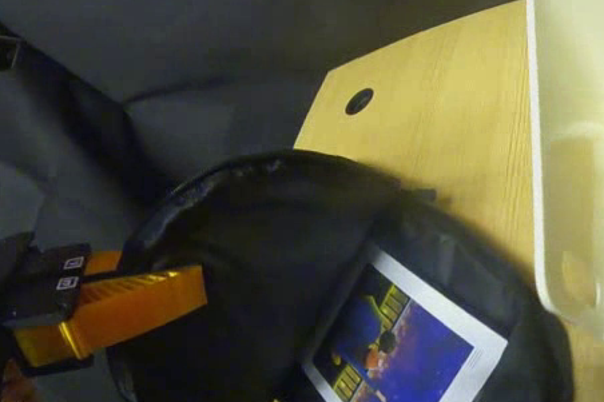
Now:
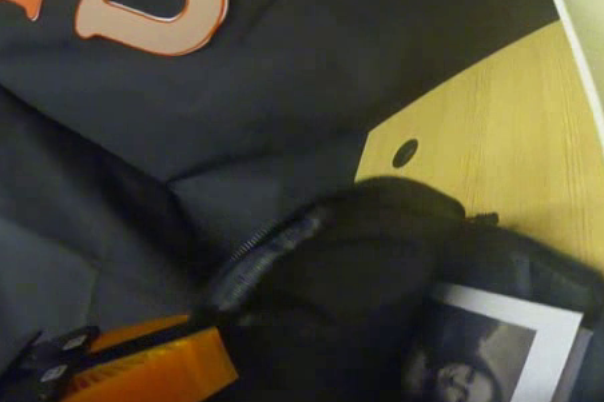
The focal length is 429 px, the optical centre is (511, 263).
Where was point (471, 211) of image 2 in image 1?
[409, 180]
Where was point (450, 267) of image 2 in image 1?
[383, 234]
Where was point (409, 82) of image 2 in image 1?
[377, 31]
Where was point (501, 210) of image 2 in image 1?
[440, 180]
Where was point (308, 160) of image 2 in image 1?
[263, 92]
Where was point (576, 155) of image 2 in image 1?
[520, 141]
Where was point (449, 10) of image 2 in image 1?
out of view
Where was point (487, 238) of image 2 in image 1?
[420, 213]
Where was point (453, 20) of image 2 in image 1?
out of view
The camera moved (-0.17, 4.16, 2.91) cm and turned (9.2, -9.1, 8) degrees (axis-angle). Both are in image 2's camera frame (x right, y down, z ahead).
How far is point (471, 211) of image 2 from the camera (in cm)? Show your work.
In image 1: (409, 180)
Lens distortion: too large to triangulate
Depth: about 47.0 cm
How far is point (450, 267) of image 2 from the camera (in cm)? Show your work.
In image 1: (383, 234)
Lens distortion: small
With the camera's turn undone = (383, 234) rotated by (-9.2, 9.1, -8) degrees = (456, 316)
Parallax in y = 316 - 267 = 49 px
Pixels from centre = 316 - 263 = 53 px
Depth = (focal length * move down - pixels from centre * move ahead) / parallax = (429 * 4.16 - 53 * 2.91) / 49 = (1784.64 - 154.23) / 49 = 1630.41 / 49 = 33.3 cm
